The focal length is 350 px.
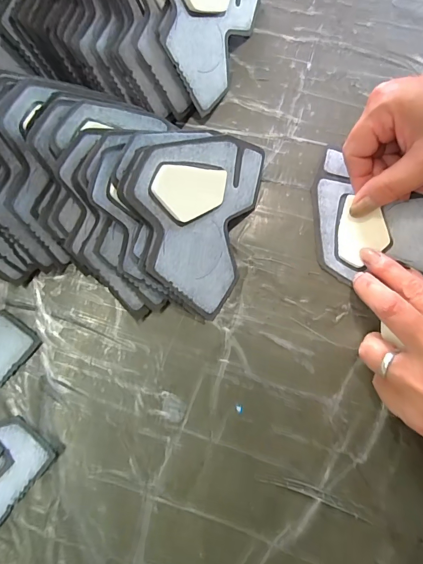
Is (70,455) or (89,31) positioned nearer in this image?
(89,31)

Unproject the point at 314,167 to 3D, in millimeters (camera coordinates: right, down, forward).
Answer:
(83, -93, 275)

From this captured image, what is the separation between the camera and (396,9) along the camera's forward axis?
0.282m

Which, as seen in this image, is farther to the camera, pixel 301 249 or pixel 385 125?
pixel 301 249

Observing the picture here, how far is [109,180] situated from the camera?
0.721 feet

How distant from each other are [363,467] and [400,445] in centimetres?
3.1

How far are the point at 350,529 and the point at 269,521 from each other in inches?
2.03

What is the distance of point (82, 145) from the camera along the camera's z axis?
8.66 inches

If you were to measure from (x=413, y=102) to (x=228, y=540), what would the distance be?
30.4 cm

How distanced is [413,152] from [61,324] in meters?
0.275

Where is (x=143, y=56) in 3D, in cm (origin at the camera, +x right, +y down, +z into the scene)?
(-5.0, -16.6, 24.3)

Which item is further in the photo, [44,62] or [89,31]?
[44,62]

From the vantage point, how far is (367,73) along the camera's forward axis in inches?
10.98

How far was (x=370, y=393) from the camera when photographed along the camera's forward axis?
0.835 ft

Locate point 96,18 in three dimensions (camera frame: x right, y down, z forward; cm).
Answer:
(-8.3, -19.0, 23.5)

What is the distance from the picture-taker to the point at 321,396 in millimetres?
258

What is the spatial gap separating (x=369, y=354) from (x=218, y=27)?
0.271 m

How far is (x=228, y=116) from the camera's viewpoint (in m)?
0.283

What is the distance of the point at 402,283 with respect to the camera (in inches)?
9.11

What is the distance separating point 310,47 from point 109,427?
1.133 feet

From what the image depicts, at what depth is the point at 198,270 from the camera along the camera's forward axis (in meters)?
0.255
